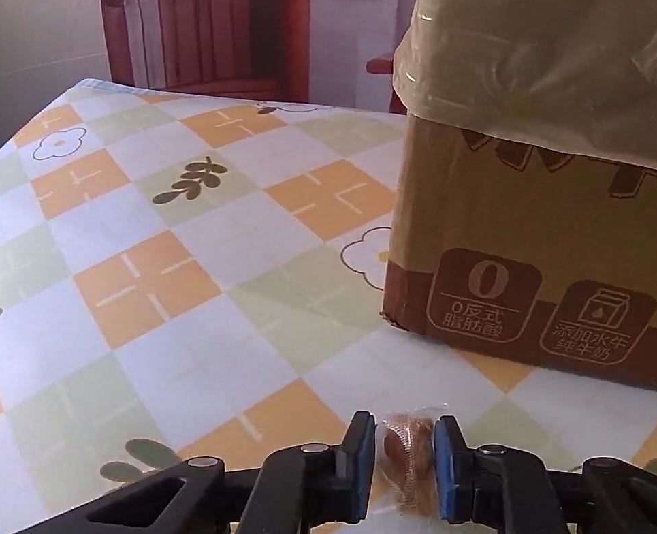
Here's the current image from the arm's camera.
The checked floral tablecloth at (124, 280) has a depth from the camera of 221mm.
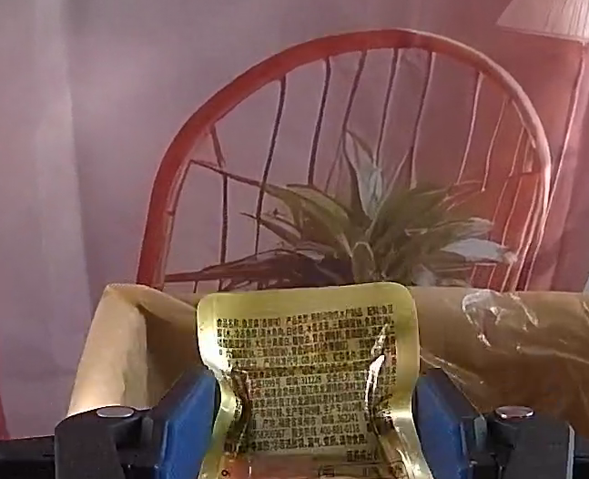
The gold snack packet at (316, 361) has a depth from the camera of 155mm.
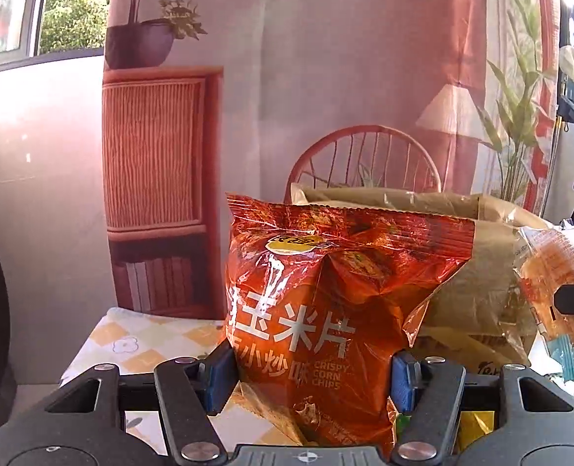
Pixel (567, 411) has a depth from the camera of 61mm.
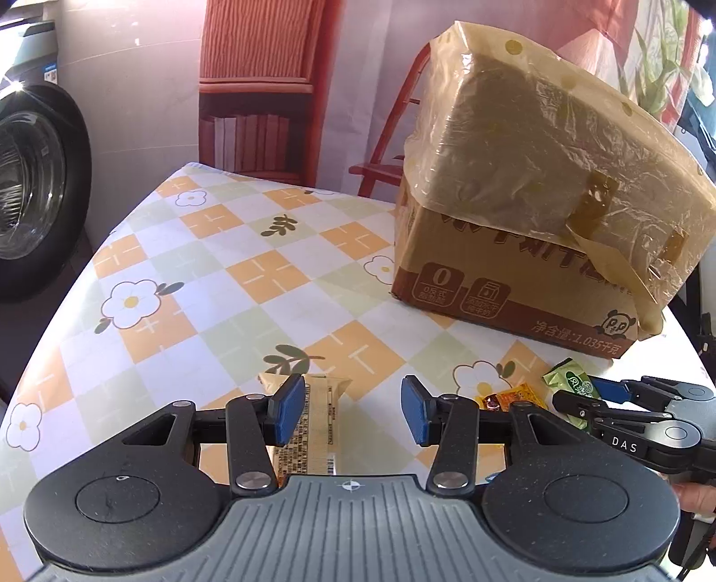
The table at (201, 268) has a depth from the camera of 276mm.
